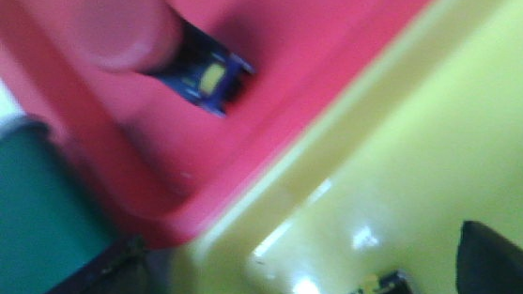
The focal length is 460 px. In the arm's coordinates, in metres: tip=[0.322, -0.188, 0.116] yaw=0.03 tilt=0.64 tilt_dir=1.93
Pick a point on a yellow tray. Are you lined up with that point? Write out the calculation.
Yellow tray: pixel (472, 122)
Going straight down, the gripper lands at: (359, 257)
Offset right in the image ≈ 0.054 m
Offset up in the image ≈ 0.056 m
Image right, in the arm's axes = (cos(yaw), sin(yaw)) = (cos(0.03), sin(0.03)) = (1.000, 0.030)
Image up, in the arm's axes = (-sin(yaw), cos(yaw)) = (-0.030, 1.000)
Move = offset right * image right + offset up * image up = 0.054 * (1.000, 0.030) + 0.056 * (-0.030, 1.000) = (0.052, 0.058) m
Target = tip + move = (0.322, -0.188) + (0.052, 0.058) = (0.374, -0.130) m
Distance to move = sqrt(0.052^2 + 0.058^2) = 0.078 m
Lined up (within 0.02 m)? 0.078 >= 0.02, so no
